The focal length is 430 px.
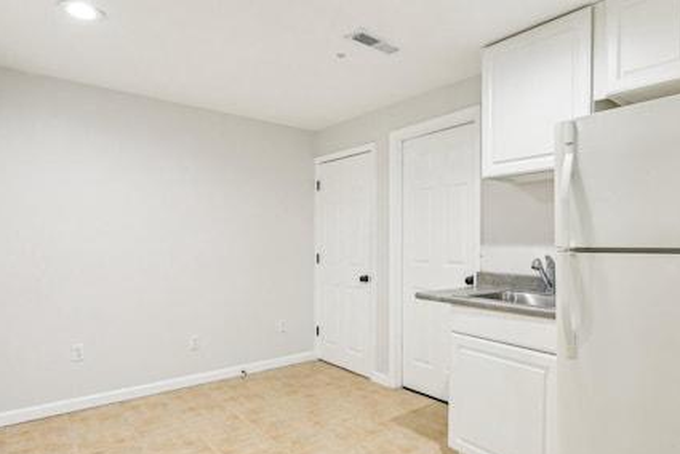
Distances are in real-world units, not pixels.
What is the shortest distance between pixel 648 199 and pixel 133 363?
3.60 meters

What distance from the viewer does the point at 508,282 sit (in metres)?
2.64

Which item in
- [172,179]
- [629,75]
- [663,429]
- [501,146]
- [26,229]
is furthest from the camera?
[172,179]

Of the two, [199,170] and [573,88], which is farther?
[199,170]

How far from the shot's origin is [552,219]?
7.96ft

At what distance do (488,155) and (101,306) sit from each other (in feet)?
9.81

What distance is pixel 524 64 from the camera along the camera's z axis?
2260 mm

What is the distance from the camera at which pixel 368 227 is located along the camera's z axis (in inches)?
152

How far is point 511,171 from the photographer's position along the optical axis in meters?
2.28

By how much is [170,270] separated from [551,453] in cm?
309

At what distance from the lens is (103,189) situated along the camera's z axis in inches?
136

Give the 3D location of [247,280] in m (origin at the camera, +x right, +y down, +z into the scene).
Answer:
(-0.85, 0.51, 4.10)

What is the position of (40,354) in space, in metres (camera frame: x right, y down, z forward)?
(-2.07, 0.90, 3.16)

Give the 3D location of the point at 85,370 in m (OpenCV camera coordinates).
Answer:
(-1.86, 1.07, 3.31)

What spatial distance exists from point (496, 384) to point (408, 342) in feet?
4.98

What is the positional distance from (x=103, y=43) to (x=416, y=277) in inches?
102

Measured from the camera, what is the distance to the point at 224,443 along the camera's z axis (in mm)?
2607

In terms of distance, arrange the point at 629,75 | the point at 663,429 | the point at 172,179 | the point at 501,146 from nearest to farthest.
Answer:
the point at 663,429
the point at 629,75
the point at 501,146
the point at 172,179

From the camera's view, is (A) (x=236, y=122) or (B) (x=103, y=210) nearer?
(B) (x=103, y=210)

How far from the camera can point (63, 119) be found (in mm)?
3325

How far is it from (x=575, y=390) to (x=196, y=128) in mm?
3472

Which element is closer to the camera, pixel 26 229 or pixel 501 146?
pixel 501 146

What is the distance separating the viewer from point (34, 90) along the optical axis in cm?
323
